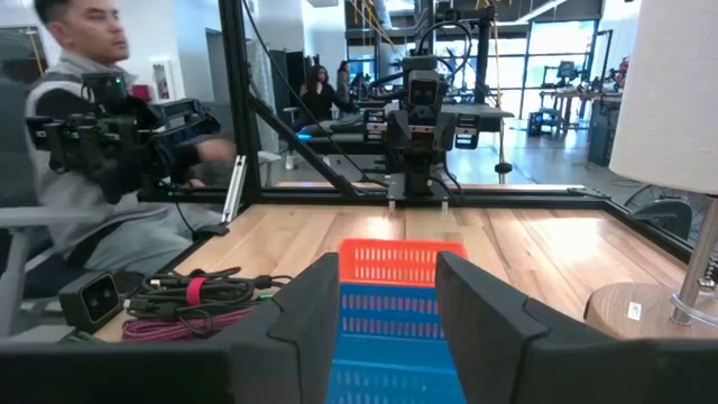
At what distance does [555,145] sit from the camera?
5.21 m

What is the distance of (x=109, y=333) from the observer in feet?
1.28

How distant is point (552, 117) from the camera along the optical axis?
4957mm

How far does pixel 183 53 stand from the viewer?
179.62 inches

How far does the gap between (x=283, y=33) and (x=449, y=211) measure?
469.4cm

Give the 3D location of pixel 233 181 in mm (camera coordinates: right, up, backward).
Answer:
(-250, 48, -745)

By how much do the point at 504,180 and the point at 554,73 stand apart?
4.19 m

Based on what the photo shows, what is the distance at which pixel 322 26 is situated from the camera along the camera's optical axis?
178.87 inches

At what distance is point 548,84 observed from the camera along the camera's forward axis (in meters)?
4.73

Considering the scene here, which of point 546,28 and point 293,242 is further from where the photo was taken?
point 546,28

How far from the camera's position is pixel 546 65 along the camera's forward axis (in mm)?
4675

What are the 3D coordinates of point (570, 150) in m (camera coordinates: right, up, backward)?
(3.068, 0.770, -5.160)

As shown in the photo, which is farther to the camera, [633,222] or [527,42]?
[527,42]

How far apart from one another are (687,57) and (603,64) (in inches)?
210.85

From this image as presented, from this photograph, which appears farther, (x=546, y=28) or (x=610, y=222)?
(x=546, y=28)

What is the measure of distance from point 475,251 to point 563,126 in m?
5.36

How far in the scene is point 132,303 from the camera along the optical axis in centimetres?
36.9
